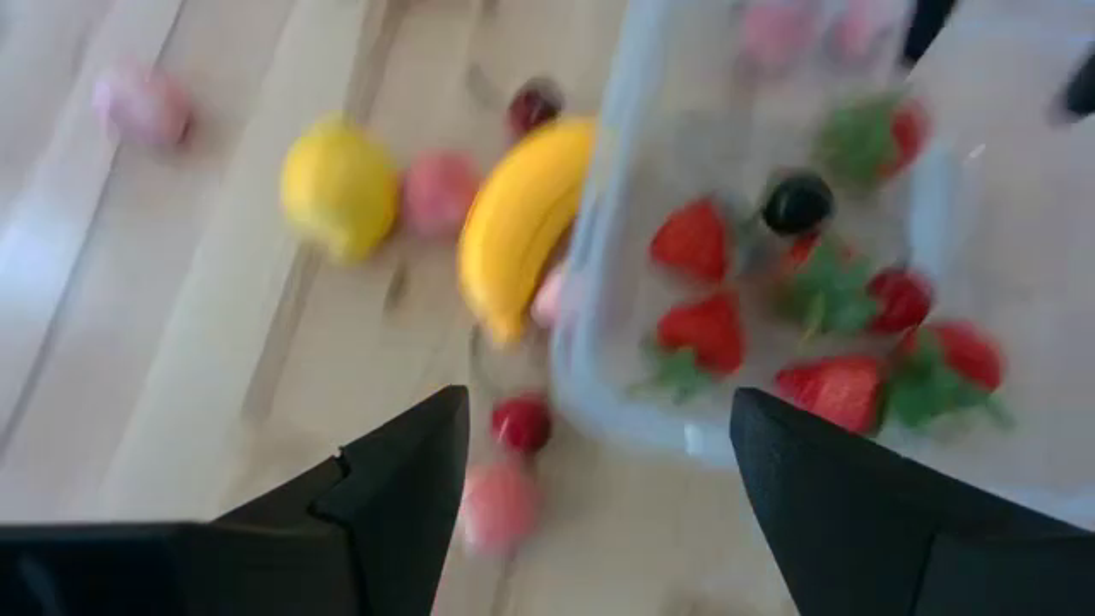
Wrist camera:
Please state where the yellow lemon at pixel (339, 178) is relative to the camera as three numbers (x, y, z) in m, using axes x right, y down, z forward.
-0.078, -0.050, 0.204
Please state where the smooth curved banana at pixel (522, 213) is relative to the camera as three numbers (x, y, z) in m, using axes x right, y down, z forward.
-0.011, -0.037, 0.205
